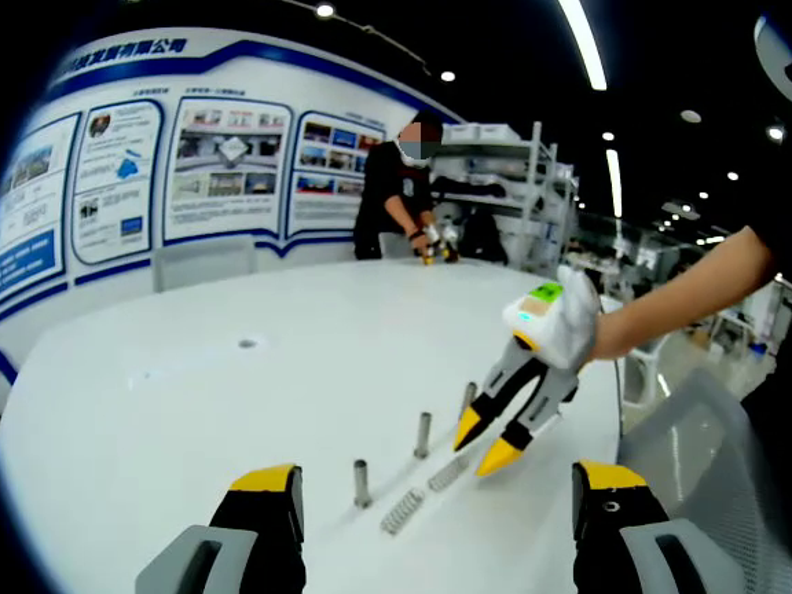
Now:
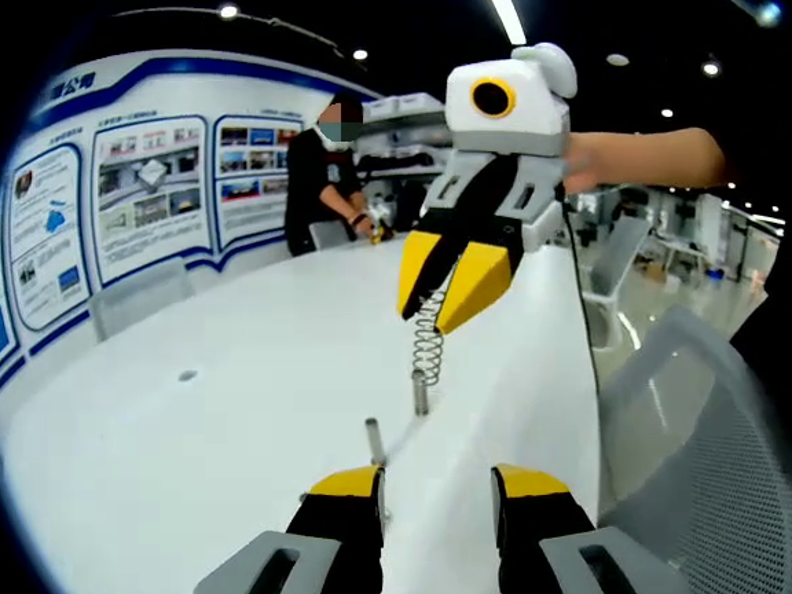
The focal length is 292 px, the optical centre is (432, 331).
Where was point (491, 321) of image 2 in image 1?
hidden
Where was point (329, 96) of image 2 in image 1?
[412, 112]
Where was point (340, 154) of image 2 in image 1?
[417, 171]
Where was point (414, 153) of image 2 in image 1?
[488, 182]
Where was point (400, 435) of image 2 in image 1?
[440, 436]
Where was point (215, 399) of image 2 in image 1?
[272, 370]
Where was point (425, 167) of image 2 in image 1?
[497, 198]
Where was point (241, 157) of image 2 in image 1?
[321, 154]
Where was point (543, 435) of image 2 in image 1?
[564, 461]
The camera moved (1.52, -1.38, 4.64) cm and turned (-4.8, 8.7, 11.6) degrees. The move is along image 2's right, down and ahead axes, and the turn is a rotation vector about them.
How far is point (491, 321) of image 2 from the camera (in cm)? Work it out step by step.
Match in image 1: hidden, so can't triangulate
Depth: about 57.4 cm
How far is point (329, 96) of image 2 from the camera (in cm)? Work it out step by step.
Match in image 1: (412, 112)
Lens distortion: too large to triangulate
Depth: about 218.2 cm
